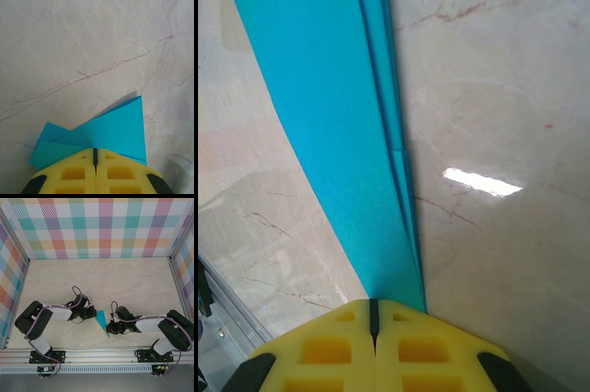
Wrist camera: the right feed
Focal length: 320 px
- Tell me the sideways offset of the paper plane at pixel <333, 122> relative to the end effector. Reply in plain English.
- The left/right displacement of the paper plane at pixel <333, 122> relative to the tool tip is 1.0 centimetres left.
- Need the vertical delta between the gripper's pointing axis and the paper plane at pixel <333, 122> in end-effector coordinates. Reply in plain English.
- In the gripper frame, the paper plane at pixel <333, 122>'s up/down displacement from the approach line is 5.4 centimetres up.
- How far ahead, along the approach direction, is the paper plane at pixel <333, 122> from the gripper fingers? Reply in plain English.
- The approach depth from the fingertips to the paper plane at pixel <333, 122> is about 0.9 centimetres.
